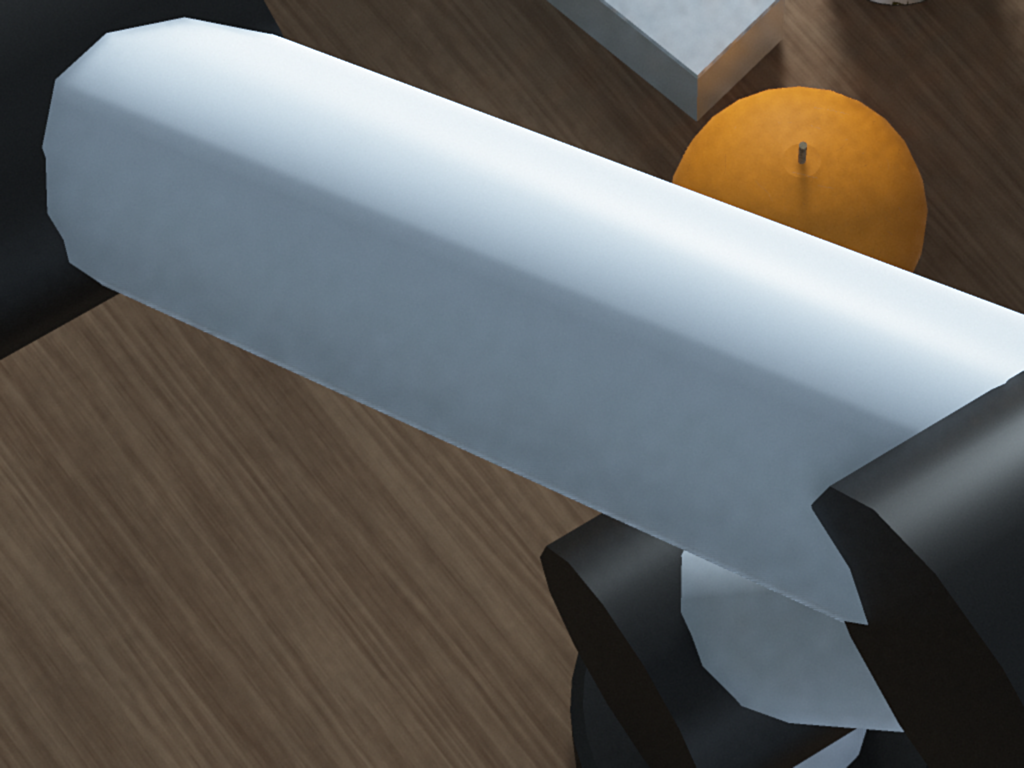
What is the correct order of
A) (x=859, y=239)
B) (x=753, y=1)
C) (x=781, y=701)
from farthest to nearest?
(x=753, y=1)
(x=859, y=239)
(x=781, y=701)

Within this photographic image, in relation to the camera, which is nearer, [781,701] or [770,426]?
[770,426]

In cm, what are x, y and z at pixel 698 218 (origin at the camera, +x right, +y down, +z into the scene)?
(3.7, -3.3, 64.0)

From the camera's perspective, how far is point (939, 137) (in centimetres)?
109.2

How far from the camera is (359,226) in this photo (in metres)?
0.667

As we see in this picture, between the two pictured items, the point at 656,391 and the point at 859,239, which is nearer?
the point at 656,391

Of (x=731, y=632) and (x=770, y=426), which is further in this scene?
(x=731, y=632)

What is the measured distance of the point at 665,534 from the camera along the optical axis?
63.9cm

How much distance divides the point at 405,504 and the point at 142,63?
0.353m

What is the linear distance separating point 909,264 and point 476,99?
17.1 cm

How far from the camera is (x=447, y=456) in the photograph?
3.455ft

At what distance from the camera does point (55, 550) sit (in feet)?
3.431

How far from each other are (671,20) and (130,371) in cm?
21.4

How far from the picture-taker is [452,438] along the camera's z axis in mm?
673

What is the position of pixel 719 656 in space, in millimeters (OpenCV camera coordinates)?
(53, 69, 824)

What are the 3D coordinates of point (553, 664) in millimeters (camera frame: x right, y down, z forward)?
(13, 89, 1023)

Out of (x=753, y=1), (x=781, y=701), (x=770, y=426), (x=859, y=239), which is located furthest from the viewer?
(x=753, y=1)

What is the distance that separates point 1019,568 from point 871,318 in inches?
2.98

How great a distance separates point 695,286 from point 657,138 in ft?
1.565

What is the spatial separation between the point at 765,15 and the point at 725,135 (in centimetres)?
7.8

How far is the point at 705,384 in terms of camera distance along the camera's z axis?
2.014 feet

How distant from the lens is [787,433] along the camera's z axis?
60.2 centimetres

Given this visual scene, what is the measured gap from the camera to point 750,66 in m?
1.102
